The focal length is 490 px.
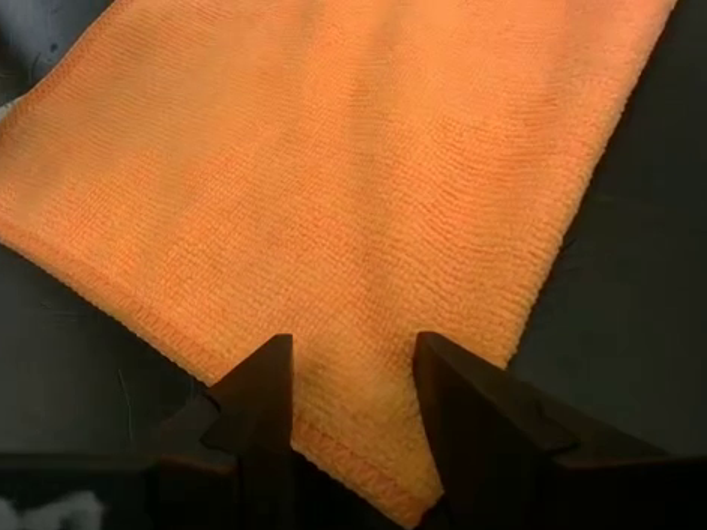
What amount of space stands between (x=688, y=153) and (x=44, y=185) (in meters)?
0.188

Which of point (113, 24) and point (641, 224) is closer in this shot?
point (641, 224)

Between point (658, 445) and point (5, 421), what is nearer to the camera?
point (658, 445)

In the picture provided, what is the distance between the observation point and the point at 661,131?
126 mm

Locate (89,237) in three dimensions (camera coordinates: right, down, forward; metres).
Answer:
(-0.082, -0.008, 0.143)

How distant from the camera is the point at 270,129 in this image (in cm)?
14.8

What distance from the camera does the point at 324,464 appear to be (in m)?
0.103

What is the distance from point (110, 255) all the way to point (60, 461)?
0.387ft

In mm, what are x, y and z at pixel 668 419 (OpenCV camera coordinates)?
(59, 29, 96)

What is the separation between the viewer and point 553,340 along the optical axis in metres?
0.106

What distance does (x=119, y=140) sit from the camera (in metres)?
0.161

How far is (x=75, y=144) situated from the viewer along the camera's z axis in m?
0.164

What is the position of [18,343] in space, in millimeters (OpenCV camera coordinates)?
(-98, 23, 133)

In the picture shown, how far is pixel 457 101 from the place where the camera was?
0.141 meters

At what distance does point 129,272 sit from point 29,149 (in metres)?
0.079

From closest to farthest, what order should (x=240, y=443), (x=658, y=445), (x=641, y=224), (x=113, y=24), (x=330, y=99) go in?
(x=240, y=443) → (x=658, y=445) → (x=641, y=224) → (x=330, y=99) → (x=113, y=24)

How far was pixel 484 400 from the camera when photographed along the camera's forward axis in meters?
0.075

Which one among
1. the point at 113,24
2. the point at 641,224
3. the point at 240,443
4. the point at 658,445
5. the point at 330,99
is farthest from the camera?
the point at 113,24

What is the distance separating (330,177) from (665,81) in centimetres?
8.9

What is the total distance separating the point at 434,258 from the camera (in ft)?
0.391

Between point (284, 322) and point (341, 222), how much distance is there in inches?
1.18

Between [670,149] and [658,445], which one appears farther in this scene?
[670,149]

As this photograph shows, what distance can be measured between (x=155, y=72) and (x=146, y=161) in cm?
4.2
